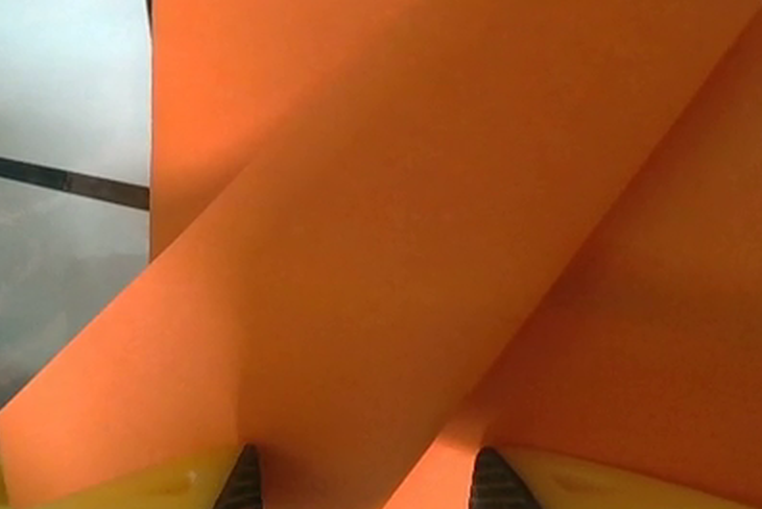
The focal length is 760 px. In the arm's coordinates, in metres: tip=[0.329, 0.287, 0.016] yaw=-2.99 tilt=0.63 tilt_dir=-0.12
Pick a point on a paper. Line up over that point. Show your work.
Paper: pixel (515, 193)
Where the gripper would land: (377, 480)
Offset right in the image ~ 0.018 m
Offset up in the image ~ 0.041 m
Image right, in the arm's axes = (cos(yaw), sin(yaw)) = (cos(-2.99), sin(-2.99)) = (-0.989, -0.151)
Image up, in the arm's axes = (-sin(yaw), cos(yaw)) = (0.151, -0.989)
Move = offset right * image right + offset up * image up = 0.018 * (-0.989, -0.151) + 0.041 * (0.151, -0.989) = (-0.012, -0.043) m
New position = tip + move = (0.329, 0.287) + (-0.012, -0.043) = (0.317, 0.244) m
Length of the move = sqrt((-0.012)**2 + (-0.043)**2) = 0.045 m
Lined up before the move (within 0.02 m)? 0.045 >= 0.02, so no
